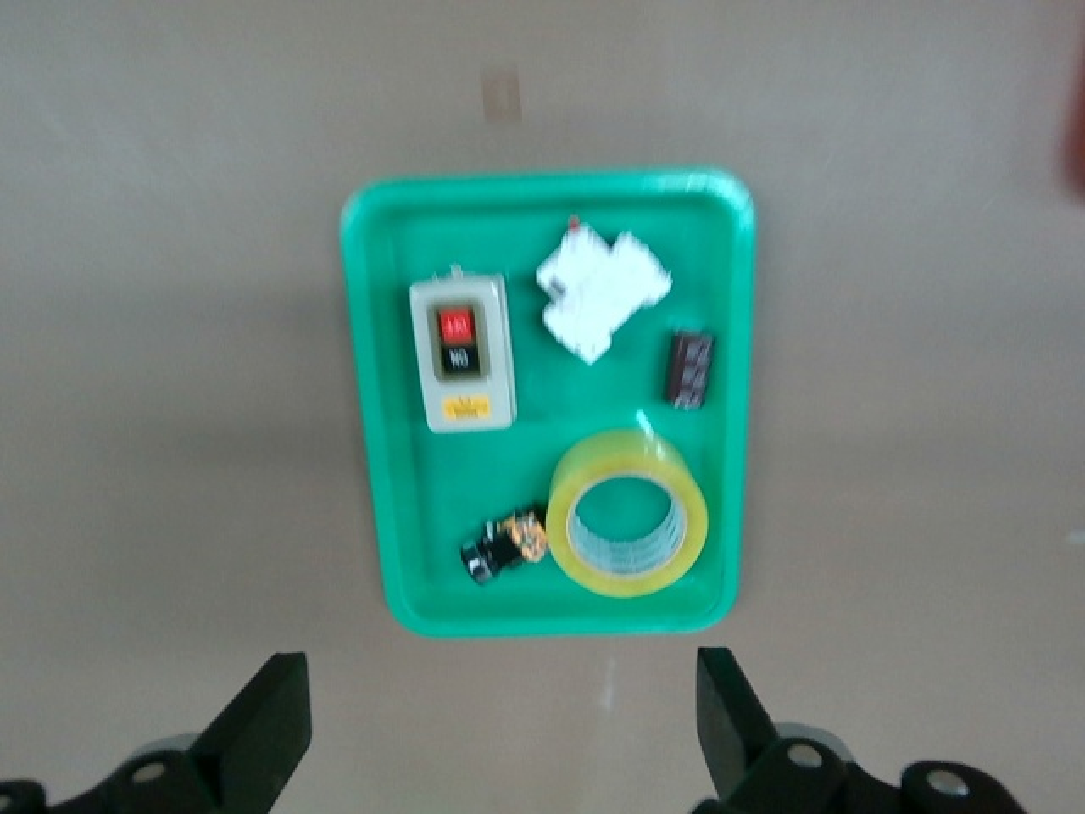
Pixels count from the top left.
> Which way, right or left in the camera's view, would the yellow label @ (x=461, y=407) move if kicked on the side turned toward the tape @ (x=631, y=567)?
left
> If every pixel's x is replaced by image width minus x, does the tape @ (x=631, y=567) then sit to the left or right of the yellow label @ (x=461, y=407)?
left
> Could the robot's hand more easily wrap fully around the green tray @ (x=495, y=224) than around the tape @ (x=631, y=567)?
no
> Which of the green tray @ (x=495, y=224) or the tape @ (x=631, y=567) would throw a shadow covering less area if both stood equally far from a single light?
the tape
